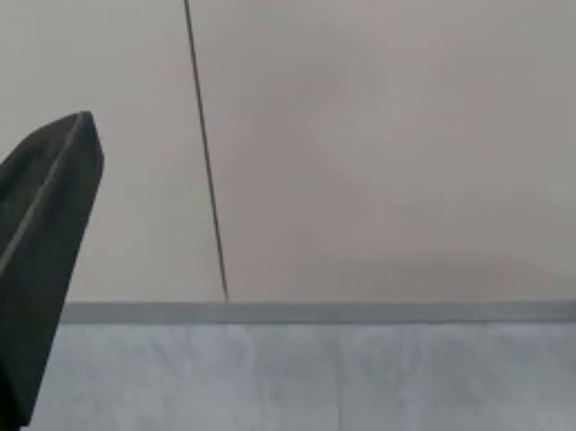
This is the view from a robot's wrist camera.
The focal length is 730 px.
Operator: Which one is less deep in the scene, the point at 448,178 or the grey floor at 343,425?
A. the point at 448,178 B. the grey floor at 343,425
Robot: A
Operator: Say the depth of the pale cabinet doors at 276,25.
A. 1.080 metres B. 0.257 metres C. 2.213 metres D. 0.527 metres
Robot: D
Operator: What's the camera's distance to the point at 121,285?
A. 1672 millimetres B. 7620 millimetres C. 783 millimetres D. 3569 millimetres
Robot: C
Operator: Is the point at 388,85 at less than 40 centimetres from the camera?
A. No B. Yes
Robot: A
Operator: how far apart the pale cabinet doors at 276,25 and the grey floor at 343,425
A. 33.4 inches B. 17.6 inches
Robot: B
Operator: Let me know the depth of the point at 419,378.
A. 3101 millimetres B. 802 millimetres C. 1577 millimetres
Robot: B
